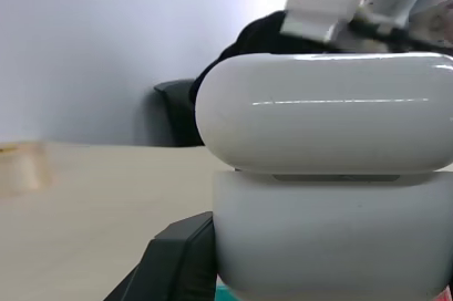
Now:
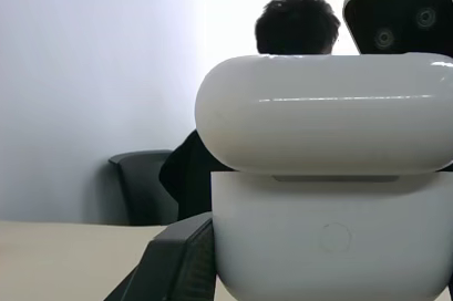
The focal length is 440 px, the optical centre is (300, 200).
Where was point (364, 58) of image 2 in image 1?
on the gripper
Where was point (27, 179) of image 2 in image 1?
[78, 104]
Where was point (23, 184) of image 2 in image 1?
[76, 108]
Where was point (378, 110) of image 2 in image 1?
moved
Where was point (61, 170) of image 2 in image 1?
[110, 96]
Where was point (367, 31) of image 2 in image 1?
out of view
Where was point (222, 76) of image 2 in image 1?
on the gripper
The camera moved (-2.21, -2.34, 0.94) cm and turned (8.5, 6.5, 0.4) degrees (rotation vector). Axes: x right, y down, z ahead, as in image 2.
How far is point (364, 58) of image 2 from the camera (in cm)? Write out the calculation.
Match in image 1: it moves with the camera, so can't triangulate
Estimated depth: about 8.0 cm
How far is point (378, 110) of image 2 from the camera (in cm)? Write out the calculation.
Match in image 1: it moved, so can't triangulate
Estimated depth: about 7.5 cm
